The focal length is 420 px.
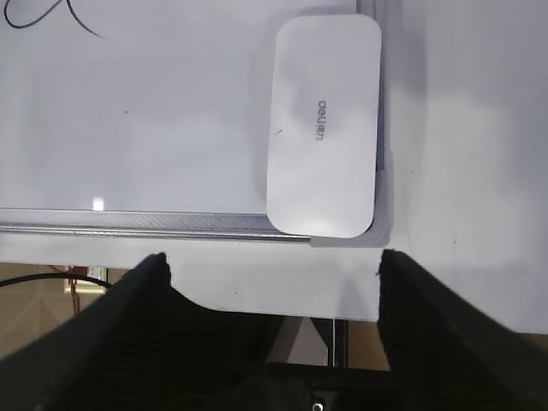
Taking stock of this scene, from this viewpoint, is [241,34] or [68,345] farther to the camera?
[241,34]

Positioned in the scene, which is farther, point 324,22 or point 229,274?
point 229,274

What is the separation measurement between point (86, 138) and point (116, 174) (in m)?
0.036

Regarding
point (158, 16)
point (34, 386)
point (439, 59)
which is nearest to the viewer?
point (34, 386)

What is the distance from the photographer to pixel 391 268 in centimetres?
10.9

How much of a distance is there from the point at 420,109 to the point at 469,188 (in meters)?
0.058

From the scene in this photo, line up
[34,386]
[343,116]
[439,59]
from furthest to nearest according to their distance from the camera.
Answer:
[439,59], [343,116], [34,386]

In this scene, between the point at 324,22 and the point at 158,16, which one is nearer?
the point at 324,22

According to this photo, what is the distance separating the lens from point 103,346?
3.14 inches

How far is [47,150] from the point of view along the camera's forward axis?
1.019ft

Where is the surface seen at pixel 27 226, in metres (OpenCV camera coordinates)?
(-0.179, 0.015, 0.312)

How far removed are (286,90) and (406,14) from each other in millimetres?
103

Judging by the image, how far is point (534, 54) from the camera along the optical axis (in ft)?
0.847

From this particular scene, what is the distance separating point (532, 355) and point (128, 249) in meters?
0.266

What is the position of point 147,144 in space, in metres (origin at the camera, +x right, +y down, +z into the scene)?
(-0.088, -0.042, 0.294)

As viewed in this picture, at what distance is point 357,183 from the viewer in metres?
0.232

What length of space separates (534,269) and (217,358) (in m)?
0.207

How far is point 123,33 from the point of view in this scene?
0.303 metres

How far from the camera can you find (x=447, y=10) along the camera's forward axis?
269mm

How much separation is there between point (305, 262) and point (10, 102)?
249mm

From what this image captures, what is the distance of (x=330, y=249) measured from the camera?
27.8 centimetres

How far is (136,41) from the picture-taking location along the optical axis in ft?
0.986

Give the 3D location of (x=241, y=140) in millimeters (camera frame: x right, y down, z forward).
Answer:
(-22, -44, 283)
